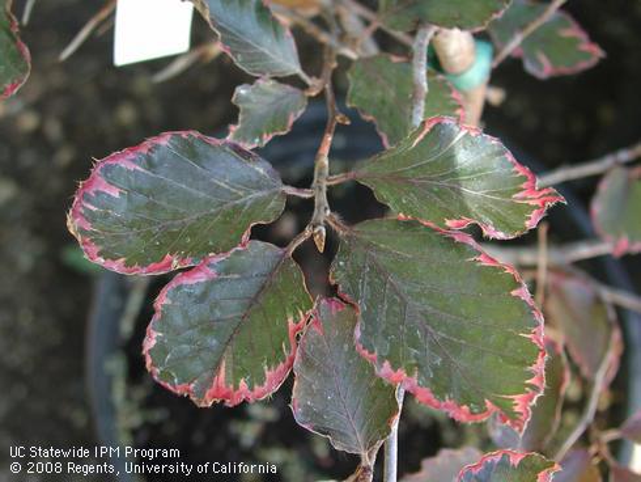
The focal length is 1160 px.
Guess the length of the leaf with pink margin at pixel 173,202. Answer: 6.4 centimetres
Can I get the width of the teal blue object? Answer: 1.8 centimetres
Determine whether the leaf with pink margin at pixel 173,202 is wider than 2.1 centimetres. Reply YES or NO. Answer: YES
